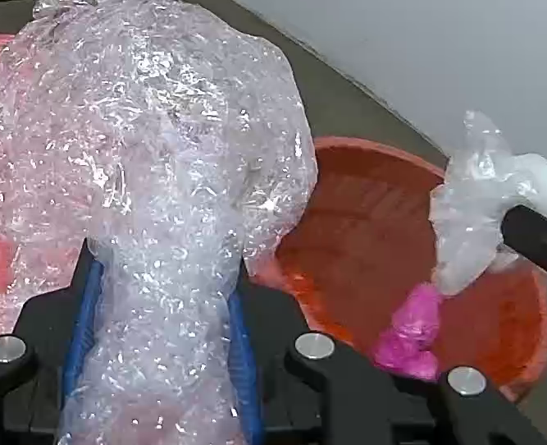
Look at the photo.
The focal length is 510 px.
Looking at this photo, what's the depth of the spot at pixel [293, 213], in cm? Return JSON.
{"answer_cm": 14.0}
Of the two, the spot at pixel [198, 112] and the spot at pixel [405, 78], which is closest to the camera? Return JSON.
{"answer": "spot at pixel [198, 112]"}
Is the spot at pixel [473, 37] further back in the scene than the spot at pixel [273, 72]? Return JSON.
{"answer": true}
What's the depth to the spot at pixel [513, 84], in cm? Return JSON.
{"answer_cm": 128.4}
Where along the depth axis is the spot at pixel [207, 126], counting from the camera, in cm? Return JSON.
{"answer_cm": 12.5}
